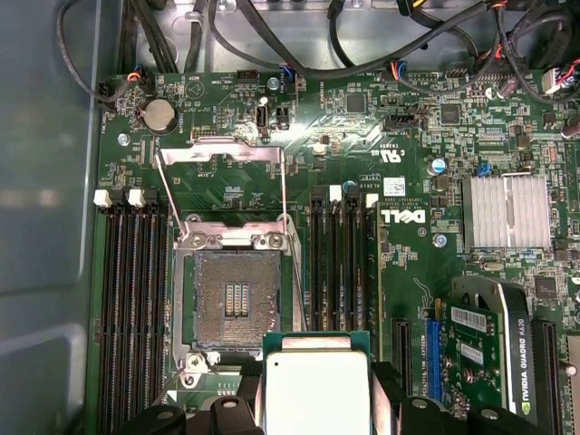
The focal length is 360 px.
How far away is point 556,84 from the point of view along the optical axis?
212mm

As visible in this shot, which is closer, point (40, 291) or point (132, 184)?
point (40, 291)

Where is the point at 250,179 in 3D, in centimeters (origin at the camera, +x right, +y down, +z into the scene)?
(-2.3, -2.6, 22.0)

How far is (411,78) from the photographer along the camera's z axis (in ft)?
0.73

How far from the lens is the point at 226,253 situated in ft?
0.69

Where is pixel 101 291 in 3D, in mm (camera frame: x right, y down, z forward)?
(-112, 41, 214)

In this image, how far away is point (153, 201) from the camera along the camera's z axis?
0.20 metres

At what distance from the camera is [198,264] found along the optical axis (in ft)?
0.70

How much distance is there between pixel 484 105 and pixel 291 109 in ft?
0.39

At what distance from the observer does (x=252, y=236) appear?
210 millimetres

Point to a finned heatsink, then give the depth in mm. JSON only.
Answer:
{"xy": [505, 210], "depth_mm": 205}

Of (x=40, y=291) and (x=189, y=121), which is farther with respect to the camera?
(x=189, y=121)

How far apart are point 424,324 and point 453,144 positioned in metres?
0.11

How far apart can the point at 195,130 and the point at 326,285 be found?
12.5 cm

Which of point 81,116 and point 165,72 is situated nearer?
point 81,116

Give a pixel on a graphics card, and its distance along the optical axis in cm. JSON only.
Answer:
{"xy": [489, 344], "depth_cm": 14.5}

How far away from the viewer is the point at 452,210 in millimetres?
215

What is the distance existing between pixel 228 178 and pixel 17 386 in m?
0.15

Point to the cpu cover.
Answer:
(231, 152)

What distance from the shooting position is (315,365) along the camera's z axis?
147 millimetres
